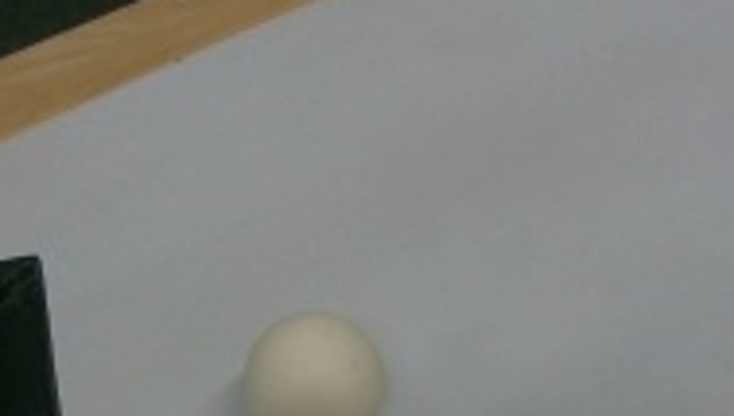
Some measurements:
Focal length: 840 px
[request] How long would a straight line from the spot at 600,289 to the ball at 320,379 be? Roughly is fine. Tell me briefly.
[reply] Around 4 inches.
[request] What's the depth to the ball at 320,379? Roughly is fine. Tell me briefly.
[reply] Somewhere near 9 inches.
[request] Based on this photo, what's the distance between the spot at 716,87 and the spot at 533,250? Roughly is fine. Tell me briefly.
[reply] Roughly 5 inches.
